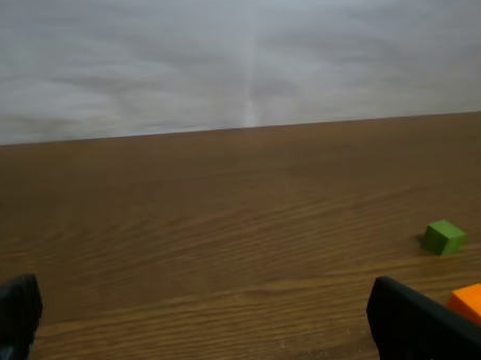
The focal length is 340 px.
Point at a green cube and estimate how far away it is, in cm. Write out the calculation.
Pixel: (444, 238)
Edge pixels: (436, 254), (451, 223)
Span in pixels = √((451 − 436)² + (254 − 223)²) = 34 px
Physical span ≈ 3.9 cm
Distance from the camera = focal length × physical span / span in pixels = 340 × 3.9 / 34 = 39.0 cm
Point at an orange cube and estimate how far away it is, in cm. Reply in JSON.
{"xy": [475, 302], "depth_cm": 22.5}
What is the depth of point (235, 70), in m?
0.626
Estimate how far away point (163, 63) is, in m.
0.593
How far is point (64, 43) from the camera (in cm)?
54.5
